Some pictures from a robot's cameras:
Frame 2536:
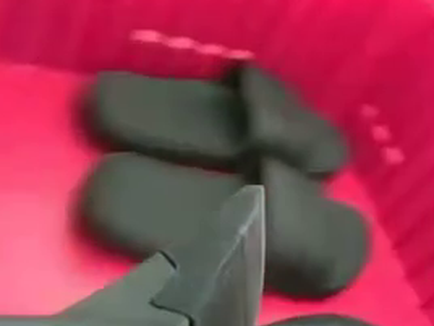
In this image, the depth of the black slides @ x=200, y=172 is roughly 17.9in.
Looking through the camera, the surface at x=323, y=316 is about 16.6in away.
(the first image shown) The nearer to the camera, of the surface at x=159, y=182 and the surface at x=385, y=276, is the surface at x=159, y=182.
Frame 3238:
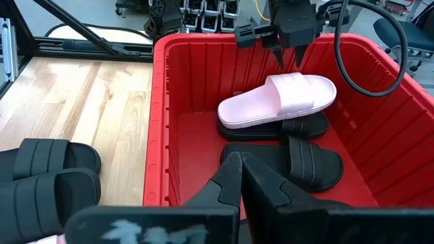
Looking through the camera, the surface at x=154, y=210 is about 1.4in away.
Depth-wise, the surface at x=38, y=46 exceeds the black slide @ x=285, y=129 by 5.1in.
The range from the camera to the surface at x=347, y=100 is 20.1in.
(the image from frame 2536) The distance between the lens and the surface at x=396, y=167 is 20.8in.
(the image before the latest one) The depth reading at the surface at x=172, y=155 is 18.4in.
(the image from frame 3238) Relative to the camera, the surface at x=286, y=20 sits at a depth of 12.5in.
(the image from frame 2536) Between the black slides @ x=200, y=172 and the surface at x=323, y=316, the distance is 6.1in.
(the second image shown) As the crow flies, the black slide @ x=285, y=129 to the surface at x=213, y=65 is 8.1in.
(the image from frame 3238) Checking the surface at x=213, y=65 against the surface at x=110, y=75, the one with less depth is the surface at x=213, y=65.
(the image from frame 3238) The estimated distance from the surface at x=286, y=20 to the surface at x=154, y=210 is 13.6in.
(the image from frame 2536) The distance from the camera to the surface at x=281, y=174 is 17.4in.
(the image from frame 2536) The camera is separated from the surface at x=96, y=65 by 19.8in.
